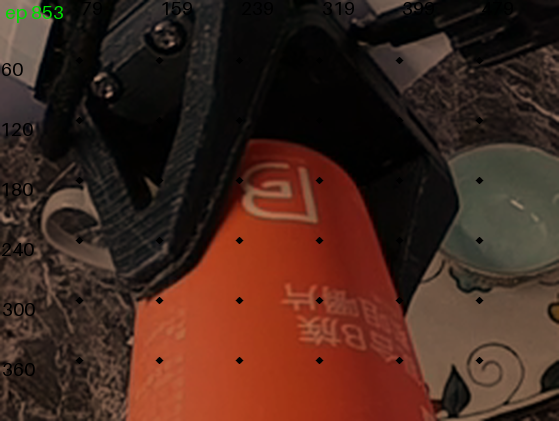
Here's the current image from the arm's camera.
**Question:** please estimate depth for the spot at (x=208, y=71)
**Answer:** About 0.147 meters.

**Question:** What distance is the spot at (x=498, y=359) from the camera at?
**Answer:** About 0.474 meters.

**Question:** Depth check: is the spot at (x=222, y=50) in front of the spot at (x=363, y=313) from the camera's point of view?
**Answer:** No.

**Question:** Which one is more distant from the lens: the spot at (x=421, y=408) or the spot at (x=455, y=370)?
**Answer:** The spot at (x=455, y=370).

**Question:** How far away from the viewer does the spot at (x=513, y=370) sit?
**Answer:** About 0.465 meters.

